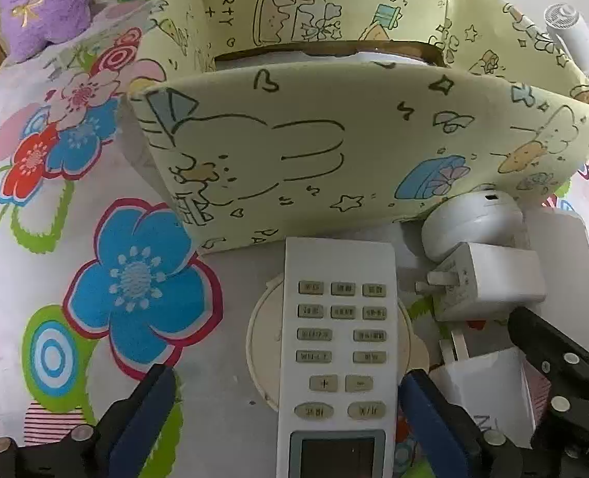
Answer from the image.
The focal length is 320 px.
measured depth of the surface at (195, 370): 12.5cm
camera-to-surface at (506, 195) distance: 12.8cm
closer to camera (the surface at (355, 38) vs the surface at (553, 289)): the surface at (553, 289)
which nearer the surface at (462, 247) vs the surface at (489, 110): the surface at (489, 110)
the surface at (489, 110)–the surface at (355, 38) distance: 15.5cm
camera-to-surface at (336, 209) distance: 12.6cm
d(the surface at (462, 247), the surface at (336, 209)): 5.7cm
